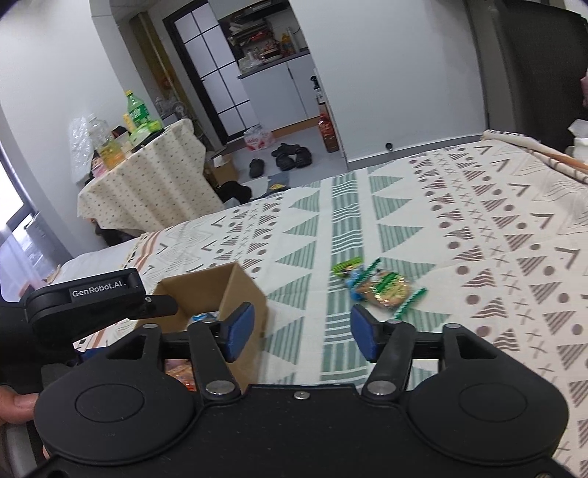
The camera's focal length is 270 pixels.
Operator: how far away is pixel (268,156) from the camera in this shot
Tell me briefly.
Robot: About 2.268 m.
Operator: Estimate the distance between the camera and the bedspread located at (478,228). Tell me briefly.
Robot: 0.345 m, roughly.
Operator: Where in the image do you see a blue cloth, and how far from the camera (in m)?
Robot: This image doesn't seem to have a blue cloth in it.
Operator: Find a dotted cloth. Give the pixel, then the depth in m.
Robot: (147,184), 0.825 m
